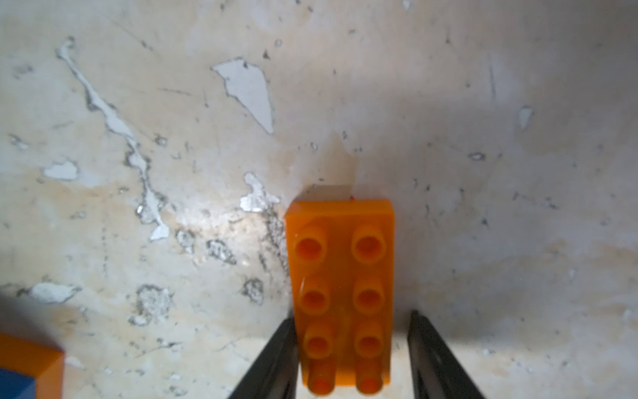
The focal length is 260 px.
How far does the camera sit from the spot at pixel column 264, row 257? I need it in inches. 3.4 in
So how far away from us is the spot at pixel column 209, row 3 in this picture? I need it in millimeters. 64 mm
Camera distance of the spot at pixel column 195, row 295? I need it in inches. 3.8 in
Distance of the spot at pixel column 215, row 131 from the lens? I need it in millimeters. 75 mm
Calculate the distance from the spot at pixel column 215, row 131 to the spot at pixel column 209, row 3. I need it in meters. 0.029 m
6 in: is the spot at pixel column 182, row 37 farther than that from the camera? no
